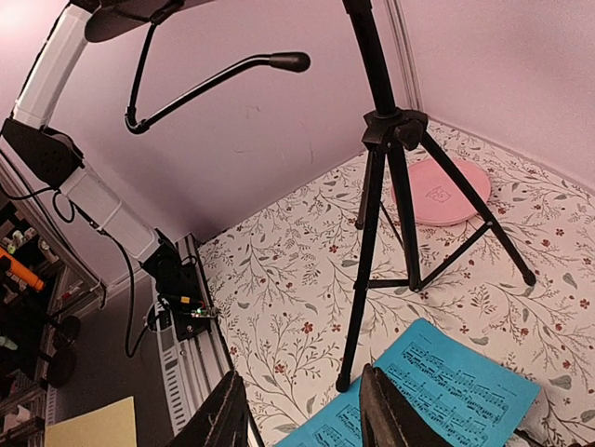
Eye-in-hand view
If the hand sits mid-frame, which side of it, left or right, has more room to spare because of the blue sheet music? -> left
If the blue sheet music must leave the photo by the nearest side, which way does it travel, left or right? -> right
